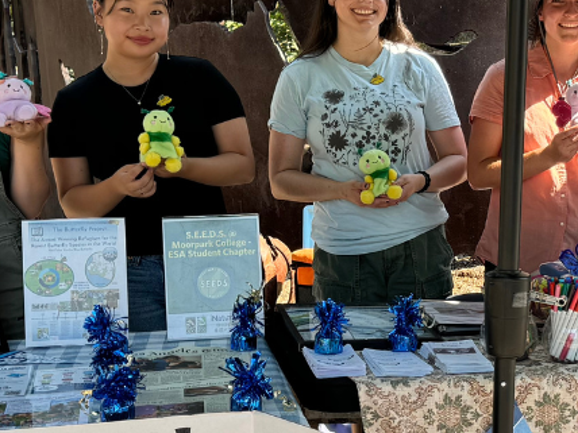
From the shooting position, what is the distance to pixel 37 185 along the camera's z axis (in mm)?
3631

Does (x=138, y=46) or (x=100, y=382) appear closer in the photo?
(x=100, y=382)

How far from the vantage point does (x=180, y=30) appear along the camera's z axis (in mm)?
7432

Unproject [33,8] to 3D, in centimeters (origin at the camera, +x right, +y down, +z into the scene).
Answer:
(-191, -158, 981)

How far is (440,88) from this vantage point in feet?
12.8

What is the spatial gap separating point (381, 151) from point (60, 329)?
103 cm

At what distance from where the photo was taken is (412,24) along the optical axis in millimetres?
6987

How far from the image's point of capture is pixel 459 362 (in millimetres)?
2897

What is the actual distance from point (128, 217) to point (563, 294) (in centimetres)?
139

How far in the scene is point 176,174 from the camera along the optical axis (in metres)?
3.63

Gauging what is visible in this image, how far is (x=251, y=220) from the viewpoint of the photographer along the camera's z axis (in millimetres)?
3341

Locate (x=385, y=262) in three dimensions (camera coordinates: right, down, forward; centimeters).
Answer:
(30, 14, 383)

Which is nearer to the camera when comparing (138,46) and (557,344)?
(557,344)

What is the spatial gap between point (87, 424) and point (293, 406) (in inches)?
17.4

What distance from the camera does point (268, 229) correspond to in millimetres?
7195

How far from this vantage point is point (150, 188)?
3550mm

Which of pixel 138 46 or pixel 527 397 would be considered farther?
pixel 138 46

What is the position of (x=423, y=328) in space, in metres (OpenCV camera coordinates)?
(0.35, 0.30, 3.24)

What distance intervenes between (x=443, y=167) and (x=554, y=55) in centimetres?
52

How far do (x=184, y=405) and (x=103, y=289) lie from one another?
64 cm

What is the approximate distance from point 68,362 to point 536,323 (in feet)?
3.81
